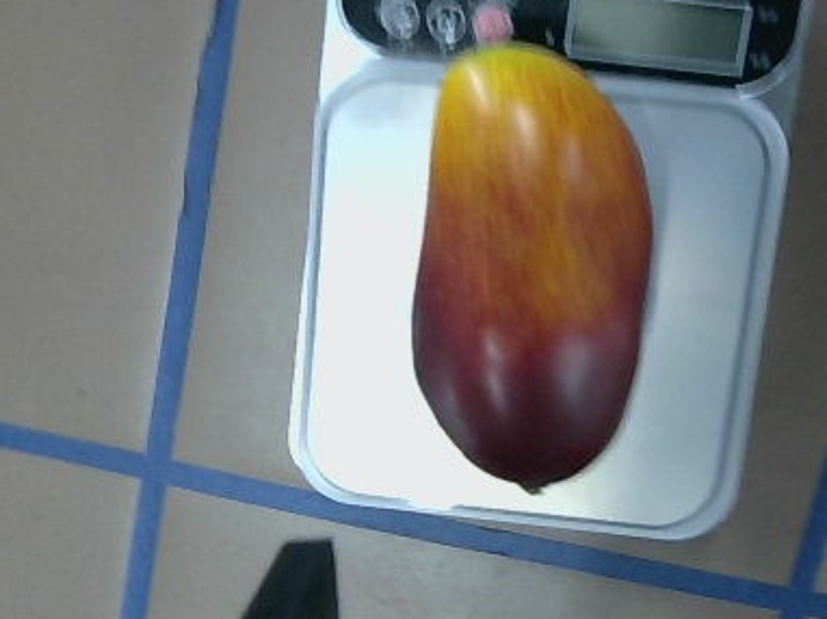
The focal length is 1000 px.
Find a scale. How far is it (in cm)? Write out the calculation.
Location: (685, 11)
Opposite edges: (313, 188), (776, 238)
Apparent size = sqrt((776 - 313)^2 + (238 - 188)^2) = 466 px
Physical size ≈ 14.1 cm
Distance from the camera = focal length * physical size / apparent size = 1000 * 14.1 / 466 = 30.3 cm
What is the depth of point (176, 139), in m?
0.341
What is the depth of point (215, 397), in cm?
35.8
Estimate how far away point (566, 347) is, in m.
0.239
